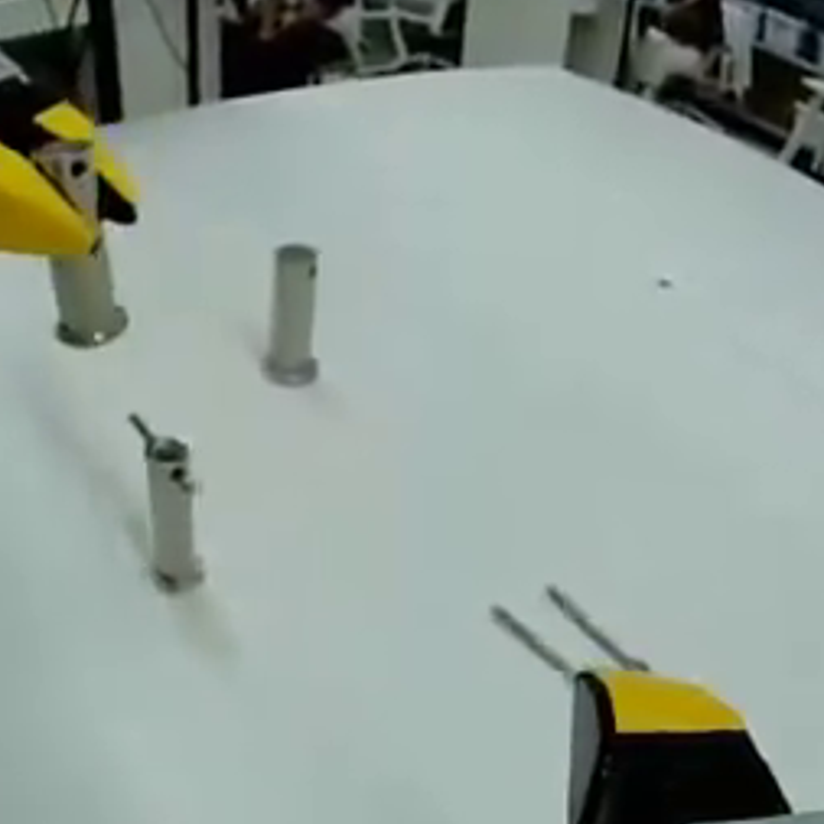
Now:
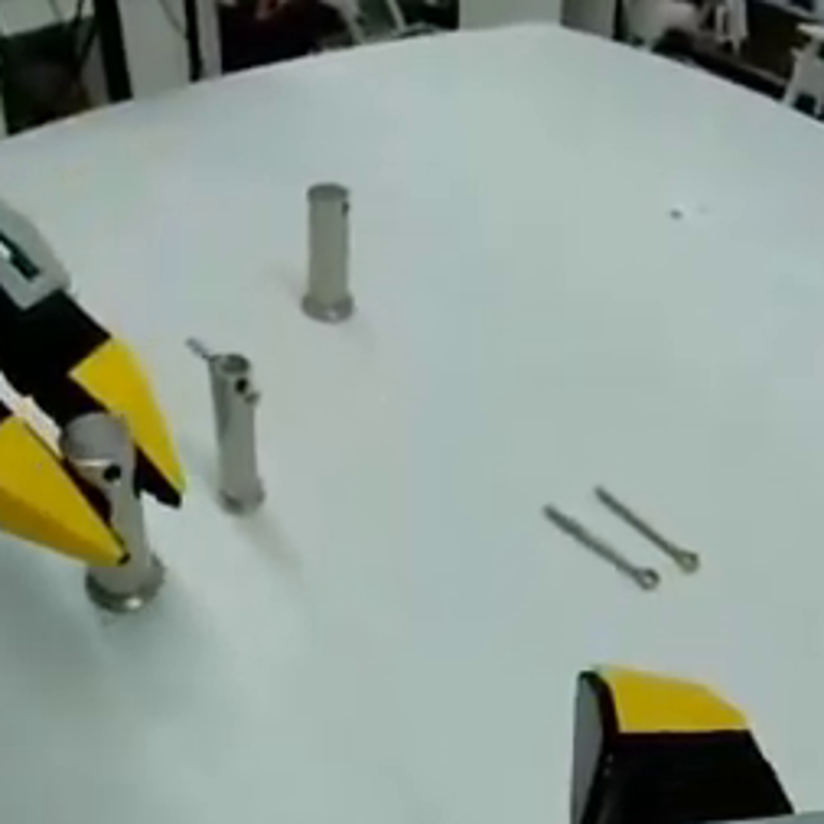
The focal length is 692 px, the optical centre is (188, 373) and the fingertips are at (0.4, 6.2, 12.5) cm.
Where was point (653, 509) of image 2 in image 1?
[603, 614]
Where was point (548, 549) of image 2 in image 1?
[494, 650]
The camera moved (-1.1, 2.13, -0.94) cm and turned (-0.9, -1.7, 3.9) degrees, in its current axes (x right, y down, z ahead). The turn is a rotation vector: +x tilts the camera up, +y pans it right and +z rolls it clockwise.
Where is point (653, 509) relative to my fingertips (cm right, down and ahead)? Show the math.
Match in image 1: (603, 614)
Lens distortion: too large to triangulate
Depth ≈ 21.8 cm
Right of the camera ≈ 17.7 cm
Down from the camera ≈ 5.2 cm
From the fingertips = (right, down, depth) - fingertips = (17.7, 5.2, 21.8) - (0.4, 6.2, 12.5) = (17.3, -1.0, 9.3) cm
Between the fingers? no
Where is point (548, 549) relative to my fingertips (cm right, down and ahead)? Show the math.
Match in image 1: (494, 650)
Lens distortion: too large to triangulate
Depth ≈ 21.4 cm
Right of the camera ≈ 12.6 cm
Down from the camera ≈ 6.2 cm
From the fingertips = (right, down, depth) - fingertips = (12.6, 6.2, 21.4) - (0.4, 6.2, 12.5) = (12.2, 0.0, 8.9) cm
Between the fingers? no
